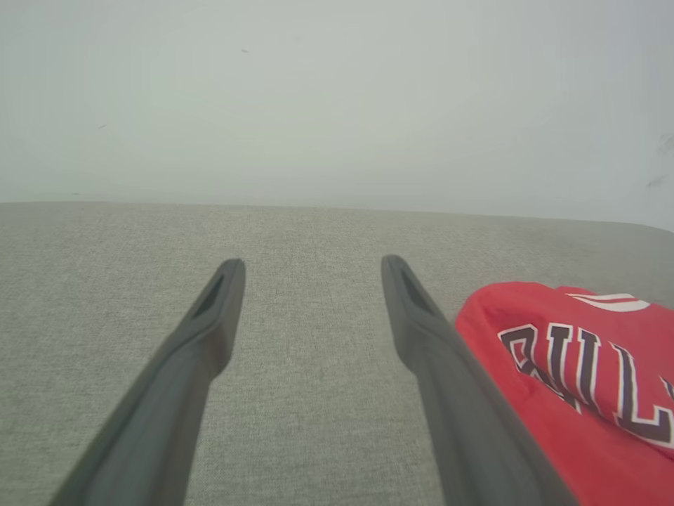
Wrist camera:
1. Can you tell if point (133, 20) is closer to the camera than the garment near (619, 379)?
No
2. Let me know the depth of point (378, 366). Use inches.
9.1 inches
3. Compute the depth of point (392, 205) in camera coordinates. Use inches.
24.8 inches
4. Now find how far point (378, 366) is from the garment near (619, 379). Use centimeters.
13.6 centimeters
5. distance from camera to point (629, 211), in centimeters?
73.7 centimeters
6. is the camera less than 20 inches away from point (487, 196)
No
